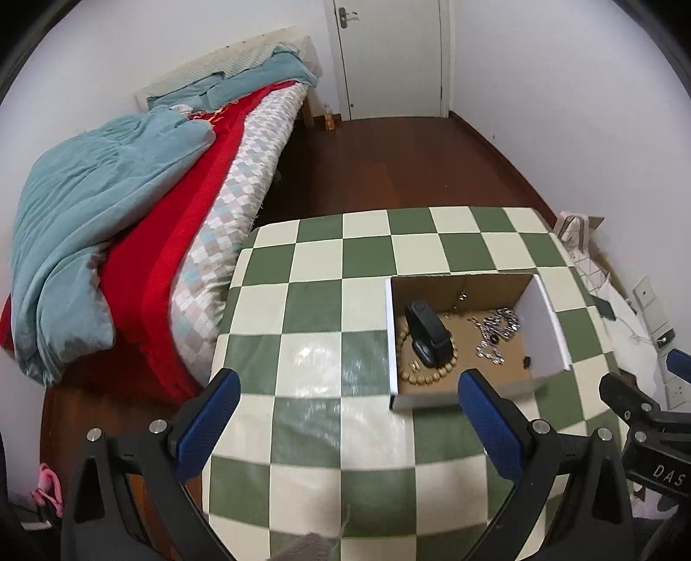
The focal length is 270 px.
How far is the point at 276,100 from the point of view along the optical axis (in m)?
1.004

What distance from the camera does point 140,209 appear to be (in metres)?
0.441

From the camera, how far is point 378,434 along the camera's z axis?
243 mm

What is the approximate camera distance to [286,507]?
0.201 meters

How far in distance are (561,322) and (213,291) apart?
20.80 inches

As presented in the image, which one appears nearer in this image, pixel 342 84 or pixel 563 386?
pixel 563 386

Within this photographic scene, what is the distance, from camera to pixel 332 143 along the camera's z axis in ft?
5.360

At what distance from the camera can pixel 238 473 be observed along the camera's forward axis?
0.224m

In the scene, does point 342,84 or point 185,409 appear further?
point 342,84

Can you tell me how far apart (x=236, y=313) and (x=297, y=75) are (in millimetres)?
1734

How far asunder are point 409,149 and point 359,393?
5.320ft

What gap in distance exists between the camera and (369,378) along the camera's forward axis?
279 mm

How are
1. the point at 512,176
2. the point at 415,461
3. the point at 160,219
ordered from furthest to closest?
1. the point at 512,176
2. the point at 160,219
3. the point at 415,461

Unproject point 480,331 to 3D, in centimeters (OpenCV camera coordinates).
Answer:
(16.2, 4.7, 29.2)

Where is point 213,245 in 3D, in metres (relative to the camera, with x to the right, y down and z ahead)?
(-0.242, -0.086, 0.429)

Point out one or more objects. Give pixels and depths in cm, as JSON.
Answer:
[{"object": "bed", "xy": [151, 241], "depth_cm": 39.8}]

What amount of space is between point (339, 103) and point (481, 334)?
85.88 inches

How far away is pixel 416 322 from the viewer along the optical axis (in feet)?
0.857
